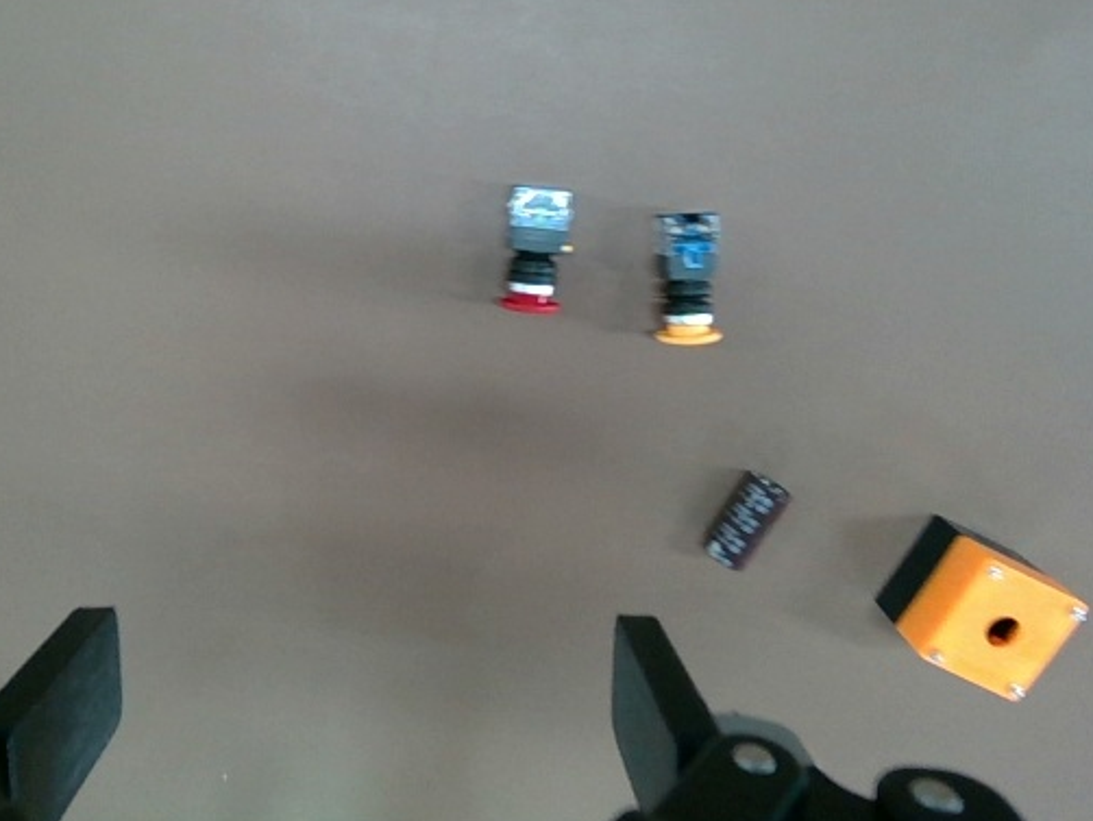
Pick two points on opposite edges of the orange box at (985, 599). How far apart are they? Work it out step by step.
Physical size ~ 8.5 cm
Edges: (939, 666), (1017, 556)
Size in pixels = sqrt((1017 - 939)**2 + (666 - 556)**2) = 135 px
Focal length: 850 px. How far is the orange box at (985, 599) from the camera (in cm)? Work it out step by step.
Depth = focal length * physical size / size in pixels = 850 * 8.5 / 135 = 53.5 cm
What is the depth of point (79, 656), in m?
0.132
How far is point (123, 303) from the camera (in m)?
0.558
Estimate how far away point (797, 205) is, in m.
0.525
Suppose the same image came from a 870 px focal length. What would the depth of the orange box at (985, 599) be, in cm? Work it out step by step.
Depth = focal length * physical size / size in pixels = 870 * 8.5 / 135 = 54.8 cm
